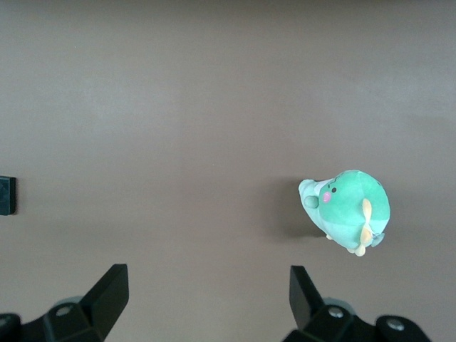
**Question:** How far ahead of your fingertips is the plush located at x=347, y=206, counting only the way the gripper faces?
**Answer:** About 241 millimetres.

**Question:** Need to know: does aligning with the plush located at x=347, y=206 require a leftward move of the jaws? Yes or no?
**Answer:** No.

